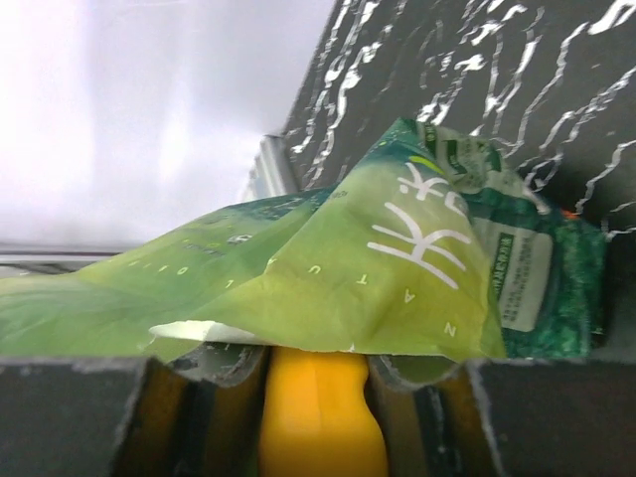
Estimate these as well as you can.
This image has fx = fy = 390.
In camera coordinates, pixel <76, 248> has a depth of 0.670 m.
Measured from the camera, pixel <176, 59> is 0.467 m away.
Pixel <17, 102> appears at a camera distance of 0.458 m.
Pixel <17, 89> sits deeper in the scene than pixel <197, 367>, by 0.375 m.
